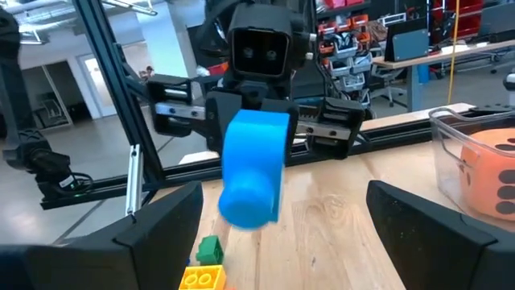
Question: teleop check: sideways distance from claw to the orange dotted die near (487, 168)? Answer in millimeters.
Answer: 227 mm right

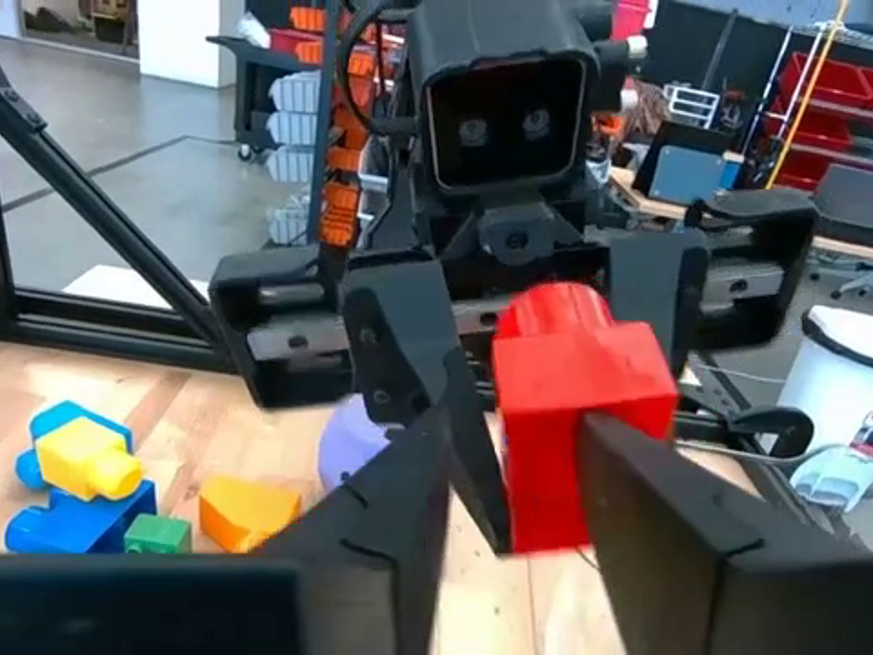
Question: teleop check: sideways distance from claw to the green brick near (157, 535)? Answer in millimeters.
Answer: 185 mm left

